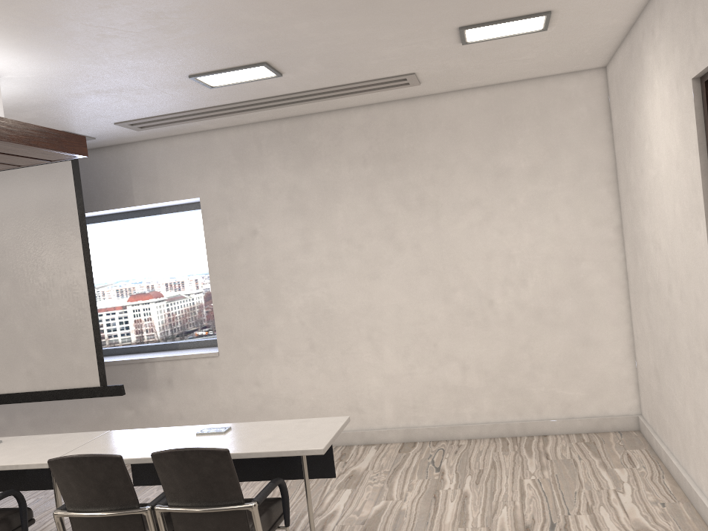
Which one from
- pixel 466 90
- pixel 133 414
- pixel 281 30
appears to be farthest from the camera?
pixel 133 414

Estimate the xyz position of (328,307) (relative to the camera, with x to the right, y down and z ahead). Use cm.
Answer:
(-22, 37, 581)

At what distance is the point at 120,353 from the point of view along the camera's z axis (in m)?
6.69

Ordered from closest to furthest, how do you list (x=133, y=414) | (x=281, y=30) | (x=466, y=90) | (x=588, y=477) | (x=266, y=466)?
1. (x=281, y=30)
2. (x=266, y=466)
3. (x=588, y=477)
4. (x=466, y=90)
5. (x=133, y=414)

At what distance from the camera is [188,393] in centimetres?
614

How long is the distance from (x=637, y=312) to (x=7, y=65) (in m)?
4.52

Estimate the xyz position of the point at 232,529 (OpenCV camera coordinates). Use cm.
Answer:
(-55, 120, 298)

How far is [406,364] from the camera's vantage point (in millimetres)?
5689

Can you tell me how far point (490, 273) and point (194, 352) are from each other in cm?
284

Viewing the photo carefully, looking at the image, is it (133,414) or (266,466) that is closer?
(266,466)

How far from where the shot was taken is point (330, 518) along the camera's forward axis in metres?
4.26

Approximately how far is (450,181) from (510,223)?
0.61 metres

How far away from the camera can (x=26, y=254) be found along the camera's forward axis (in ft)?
18.7

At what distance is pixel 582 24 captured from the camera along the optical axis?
404 centimetres

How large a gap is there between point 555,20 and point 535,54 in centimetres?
73

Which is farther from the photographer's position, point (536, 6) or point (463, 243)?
point (463, 243)

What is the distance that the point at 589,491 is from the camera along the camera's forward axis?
4201 millimetres

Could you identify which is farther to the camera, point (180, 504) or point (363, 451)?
point (363, 451)

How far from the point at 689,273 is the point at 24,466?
3695 mm

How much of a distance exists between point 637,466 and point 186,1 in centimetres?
404

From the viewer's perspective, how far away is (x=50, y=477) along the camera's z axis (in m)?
4.14

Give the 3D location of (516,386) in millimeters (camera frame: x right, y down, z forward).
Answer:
(1364, 1015, 5497)

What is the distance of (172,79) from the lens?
423 centimetres
